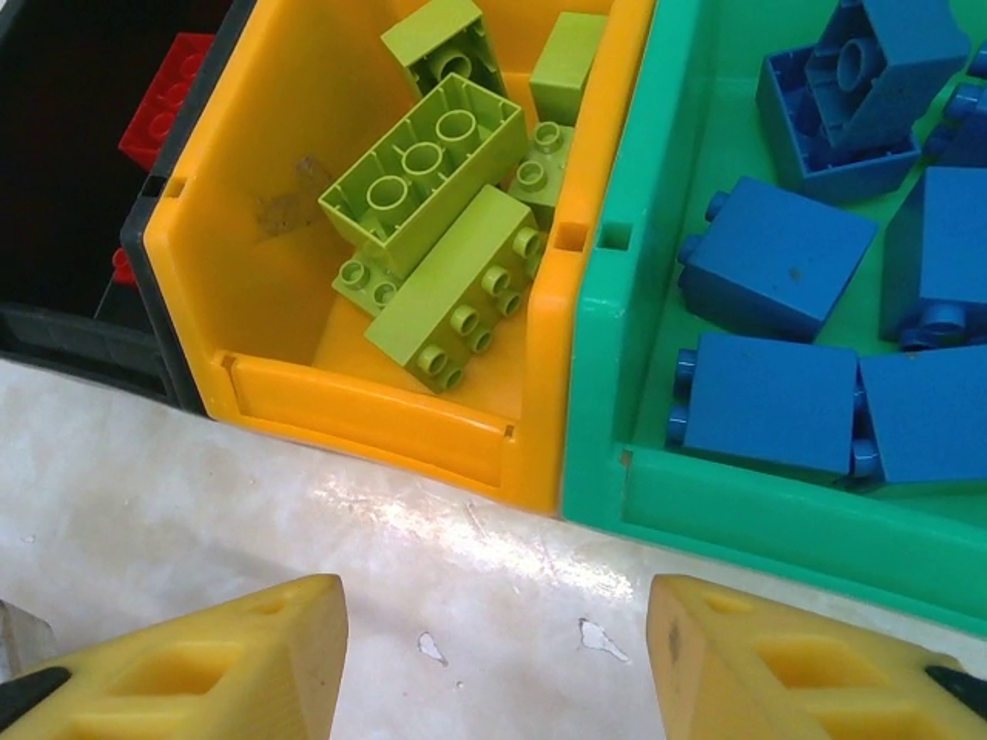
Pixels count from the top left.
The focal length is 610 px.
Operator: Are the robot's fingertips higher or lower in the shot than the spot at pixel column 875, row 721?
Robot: higher
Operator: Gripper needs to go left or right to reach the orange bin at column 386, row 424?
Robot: left
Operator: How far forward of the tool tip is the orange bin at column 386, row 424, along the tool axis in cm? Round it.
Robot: 8
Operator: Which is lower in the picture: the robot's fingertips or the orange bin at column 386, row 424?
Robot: the robot's fingertips
